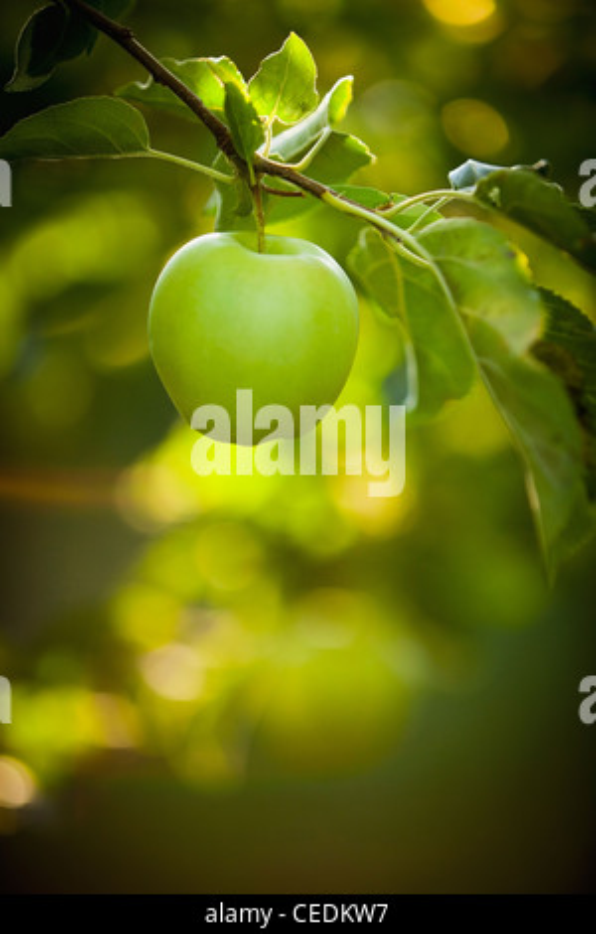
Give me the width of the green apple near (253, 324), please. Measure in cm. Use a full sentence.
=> The physical width of the green apple near (253, 324) comes out to 7.0 cm.
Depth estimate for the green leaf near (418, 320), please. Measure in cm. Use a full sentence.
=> Relative to the camera, the green leaf near (418, 320) sits at a depth of 51.2 cm.
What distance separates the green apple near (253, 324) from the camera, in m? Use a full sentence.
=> In this image, the depth of the green apple near (253, 324) is roughly 0.472 m.
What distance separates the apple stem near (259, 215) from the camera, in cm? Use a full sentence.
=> From the viewpoint of this photo, the apple stem near (259, 215) is 48.2 cm away.
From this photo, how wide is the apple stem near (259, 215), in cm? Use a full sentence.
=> To fit around the apple stem near (259, 215), the fingers should spread 0.3 cm.
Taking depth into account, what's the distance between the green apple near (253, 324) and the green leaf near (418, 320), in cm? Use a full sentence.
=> Between the green apple near (253, 324) and the green leaf near (418, 320), the distance is 7.1 cm.
